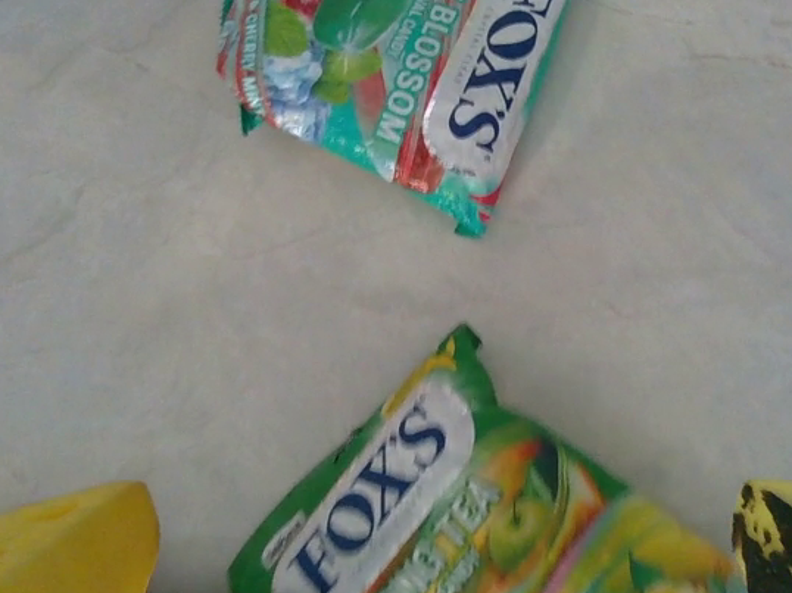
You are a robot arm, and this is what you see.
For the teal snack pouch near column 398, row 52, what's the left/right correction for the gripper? It's 1.6 centimetres left.
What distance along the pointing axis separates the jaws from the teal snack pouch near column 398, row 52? The teal snack pouch near column 398, row 52: 16.8 centimetres.
